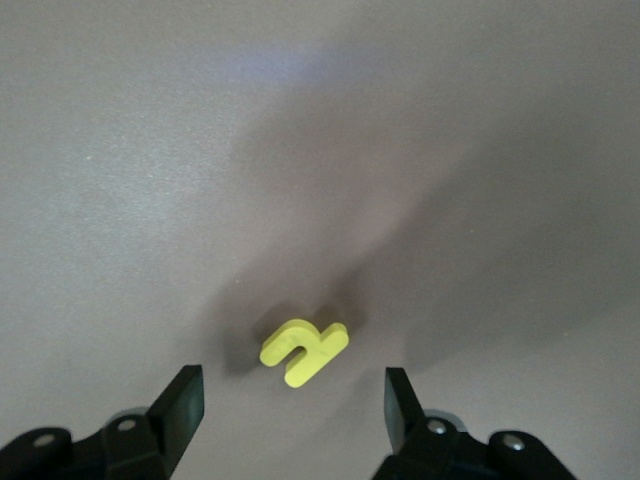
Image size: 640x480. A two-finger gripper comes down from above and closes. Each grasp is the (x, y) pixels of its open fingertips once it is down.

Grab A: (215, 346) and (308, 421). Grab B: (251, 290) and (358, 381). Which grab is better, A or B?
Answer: B

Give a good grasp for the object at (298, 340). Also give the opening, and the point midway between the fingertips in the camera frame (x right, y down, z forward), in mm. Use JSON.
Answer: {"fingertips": [[264, 305], [341, 373]], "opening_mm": 46, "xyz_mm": [-8, 42, 164]}

